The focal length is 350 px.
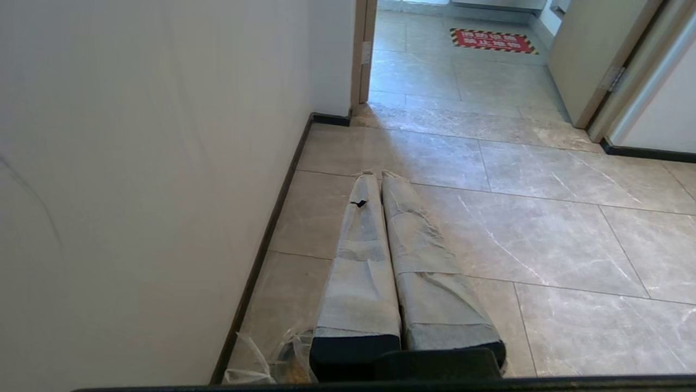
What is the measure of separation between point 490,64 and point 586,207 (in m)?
1.344

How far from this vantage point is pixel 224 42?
683mm

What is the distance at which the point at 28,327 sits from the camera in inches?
13.33

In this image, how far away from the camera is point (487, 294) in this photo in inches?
41.12

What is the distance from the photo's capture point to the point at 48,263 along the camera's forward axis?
352mm

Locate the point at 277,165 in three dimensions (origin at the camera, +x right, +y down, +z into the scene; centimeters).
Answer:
(-23.8, -12.0, 116.8)

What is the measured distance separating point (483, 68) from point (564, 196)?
47.75 inches

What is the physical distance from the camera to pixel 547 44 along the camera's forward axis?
103.34 inches

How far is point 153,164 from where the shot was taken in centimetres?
50.2

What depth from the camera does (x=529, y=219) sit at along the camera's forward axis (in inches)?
50.54

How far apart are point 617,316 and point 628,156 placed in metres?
0.946

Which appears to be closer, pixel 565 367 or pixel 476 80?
pixel 565 367

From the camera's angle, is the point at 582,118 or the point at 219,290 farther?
the point at 582,118

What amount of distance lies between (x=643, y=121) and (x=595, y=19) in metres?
0.610

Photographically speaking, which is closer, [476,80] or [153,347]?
[153,347]

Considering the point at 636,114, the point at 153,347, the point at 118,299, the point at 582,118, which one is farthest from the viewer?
the point at 582,118

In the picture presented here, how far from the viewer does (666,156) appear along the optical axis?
1.598 metres

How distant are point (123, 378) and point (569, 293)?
1136 millimetres

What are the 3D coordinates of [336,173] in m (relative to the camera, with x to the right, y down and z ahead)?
(-0.051, -0.115, 1.414)

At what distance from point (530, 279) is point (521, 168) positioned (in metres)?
0.584

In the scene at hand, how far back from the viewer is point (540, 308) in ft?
3.355

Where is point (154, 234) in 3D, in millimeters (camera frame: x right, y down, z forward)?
(-291, 48, 524)

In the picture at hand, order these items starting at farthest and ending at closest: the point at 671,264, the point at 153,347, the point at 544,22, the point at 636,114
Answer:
1. the point at 544,22
2. the point at 636,114
3. the point at 671,264
4. the point at 153,347
